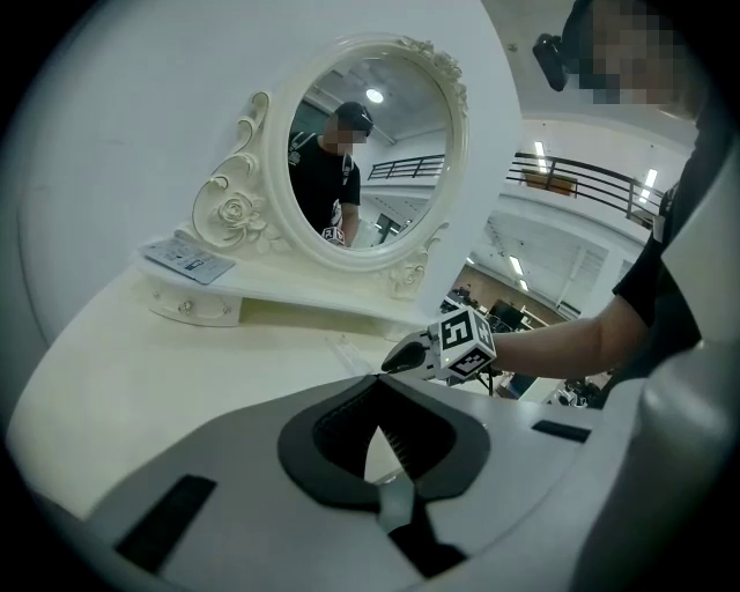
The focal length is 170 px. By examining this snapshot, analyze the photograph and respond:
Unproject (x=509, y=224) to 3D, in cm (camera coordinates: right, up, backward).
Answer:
(243.3, 124.4, -252.1)

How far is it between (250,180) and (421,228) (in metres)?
0.468

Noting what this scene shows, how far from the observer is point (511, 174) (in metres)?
2.168

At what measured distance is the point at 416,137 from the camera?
12.859 ft

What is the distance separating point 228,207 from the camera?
0.250 meters

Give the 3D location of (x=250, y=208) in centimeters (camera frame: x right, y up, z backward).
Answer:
(-23.7, 16.8, -27.9)

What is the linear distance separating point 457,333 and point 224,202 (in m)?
0.458

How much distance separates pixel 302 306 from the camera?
0.458 metres

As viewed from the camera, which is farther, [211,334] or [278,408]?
[211,334]

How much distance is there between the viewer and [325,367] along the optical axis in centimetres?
31.2

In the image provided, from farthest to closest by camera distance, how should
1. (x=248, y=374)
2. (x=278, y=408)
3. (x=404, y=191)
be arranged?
(x=404, y=191) > (x=248, y=374) > (x=278, y=408)

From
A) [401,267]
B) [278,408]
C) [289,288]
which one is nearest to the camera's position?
[278,408]

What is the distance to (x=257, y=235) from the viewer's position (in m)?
0.315

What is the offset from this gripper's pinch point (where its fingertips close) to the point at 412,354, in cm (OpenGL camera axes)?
(6.9, -6.3, -21.5)

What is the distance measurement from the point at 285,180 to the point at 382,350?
45.4 centimetres

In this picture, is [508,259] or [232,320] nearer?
[232,320]

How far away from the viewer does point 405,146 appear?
4.176m

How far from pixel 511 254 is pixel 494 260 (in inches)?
17.42

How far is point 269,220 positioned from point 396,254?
34.2cm

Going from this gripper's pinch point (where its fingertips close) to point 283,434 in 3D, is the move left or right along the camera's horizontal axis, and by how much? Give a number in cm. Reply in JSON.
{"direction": "left", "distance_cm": 4.0}

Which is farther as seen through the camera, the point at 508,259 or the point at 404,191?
the point at 404,191

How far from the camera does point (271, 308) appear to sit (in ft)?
1.265

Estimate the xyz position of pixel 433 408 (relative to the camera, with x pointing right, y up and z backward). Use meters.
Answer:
(0.026, -0.049, -0.066)

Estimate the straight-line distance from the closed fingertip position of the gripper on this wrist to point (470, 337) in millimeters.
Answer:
163

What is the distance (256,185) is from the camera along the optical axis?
265 mm

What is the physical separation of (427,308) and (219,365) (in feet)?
2.500

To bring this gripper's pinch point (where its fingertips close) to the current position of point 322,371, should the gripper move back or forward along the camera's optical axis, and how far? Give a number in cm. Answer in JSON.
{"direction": "forward", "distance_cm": 18.7}
